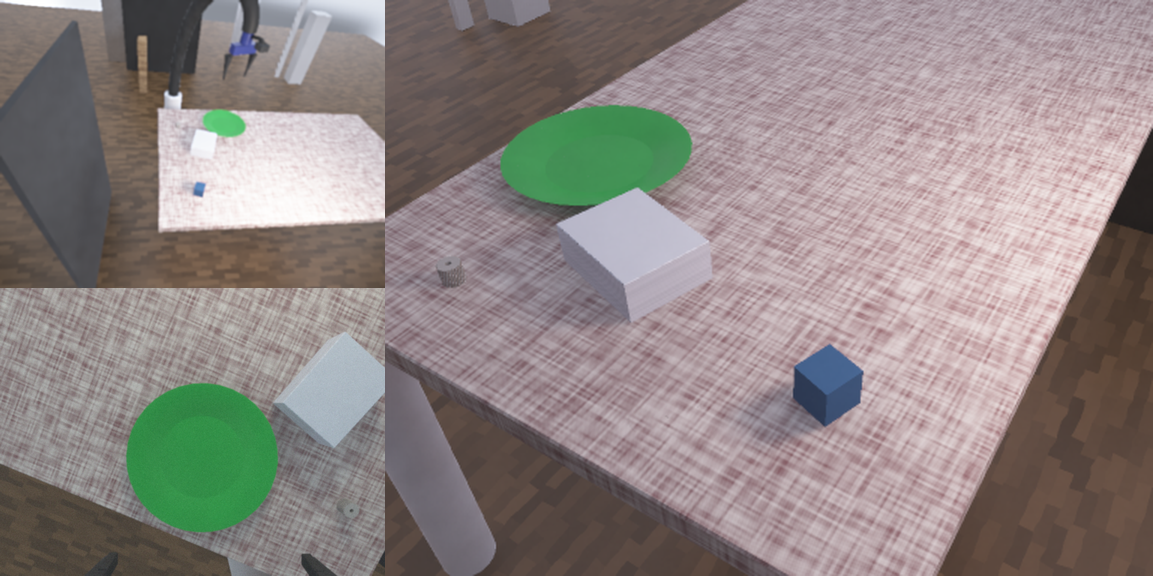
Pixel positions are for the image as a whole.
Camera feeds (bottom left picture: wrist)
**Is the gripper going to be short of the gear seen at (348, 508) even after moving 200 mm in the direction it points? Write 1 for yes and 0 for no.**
1

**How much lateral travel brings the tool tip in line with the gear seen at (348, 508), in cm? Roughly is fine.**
Best guess: 21 cm right.

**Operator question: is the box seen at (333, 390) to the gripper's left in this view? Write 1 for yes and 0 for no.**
0

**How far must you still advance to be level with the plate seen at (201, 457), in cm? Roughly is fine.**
Estimated 24 cm.

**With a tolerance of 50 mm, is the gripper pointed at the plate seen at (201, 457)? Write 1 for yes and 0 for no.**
1

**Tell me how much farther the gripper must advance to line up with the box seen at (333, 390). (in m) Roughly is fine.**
0.20 m more.

